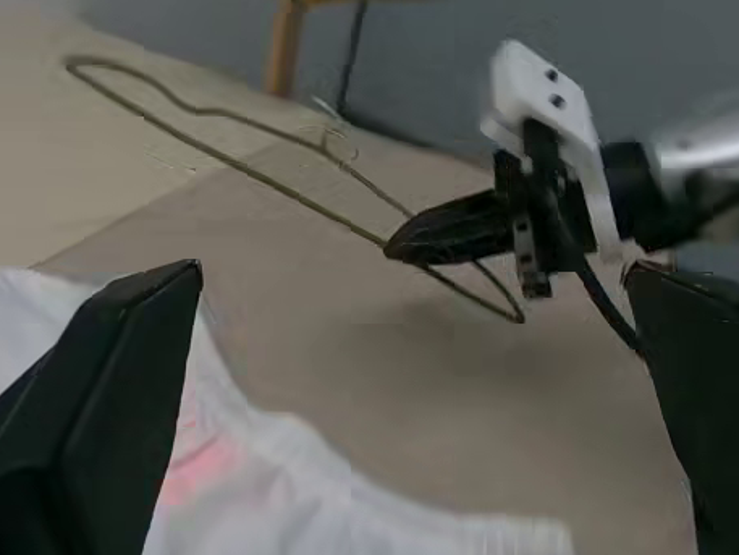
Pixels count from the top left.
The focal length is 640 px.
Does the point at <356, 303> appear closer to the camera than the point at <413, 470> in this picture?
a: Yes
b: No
b

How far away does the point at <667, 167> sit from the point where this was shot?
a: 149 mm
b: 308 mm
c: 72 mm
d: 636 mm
b

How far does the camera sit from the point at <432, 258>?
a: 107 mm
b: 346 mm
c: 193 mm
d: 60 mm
b

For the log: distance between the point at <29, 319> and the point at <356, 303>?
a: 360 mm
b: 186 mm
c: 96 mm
b

